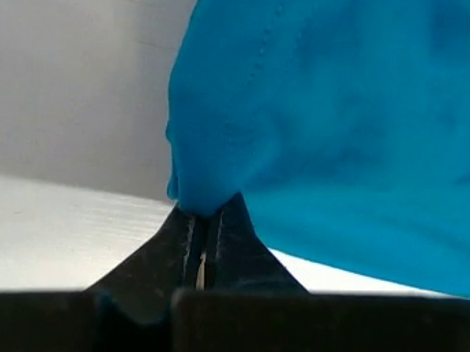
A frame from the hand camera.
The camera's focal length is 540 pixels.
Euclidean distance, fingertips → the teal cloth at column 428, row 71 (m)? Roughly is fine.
Roughly 0.07 m
